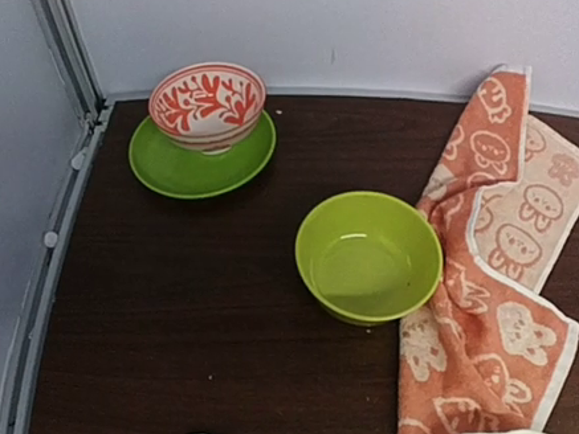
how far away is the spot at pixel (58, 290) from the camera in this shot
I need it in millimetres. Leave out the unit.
363
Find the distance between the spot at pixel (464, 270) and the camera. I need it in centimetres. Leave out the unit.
35.4
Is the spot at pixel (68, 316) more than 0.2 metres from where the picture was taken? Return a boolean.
true
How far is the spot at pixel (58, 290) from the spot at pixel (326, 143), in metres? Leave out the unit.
0.304
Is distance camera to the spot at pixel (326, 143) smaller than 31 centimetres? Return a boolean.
false
